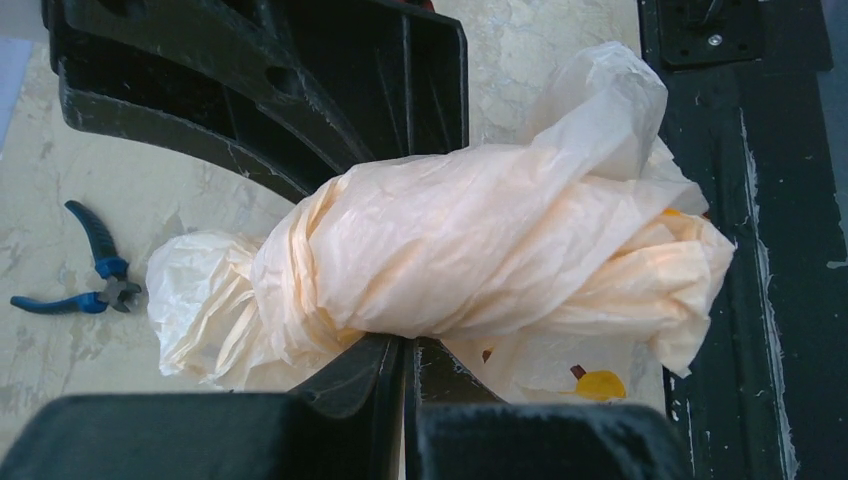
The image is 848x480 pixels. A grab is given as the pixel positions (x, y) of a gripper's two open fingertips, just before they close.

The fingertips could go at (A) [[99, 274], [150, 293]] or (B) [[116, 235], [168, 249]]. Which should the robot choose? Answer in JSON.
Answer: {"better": "A", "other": "misses"}

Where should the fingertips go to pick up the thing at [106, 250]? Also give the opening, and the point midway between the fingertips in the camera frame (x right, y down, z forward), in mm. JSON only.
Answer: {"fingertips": [[77, 324], [90, 285]], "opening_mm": 39, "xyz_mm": [-339, 60, 415]}

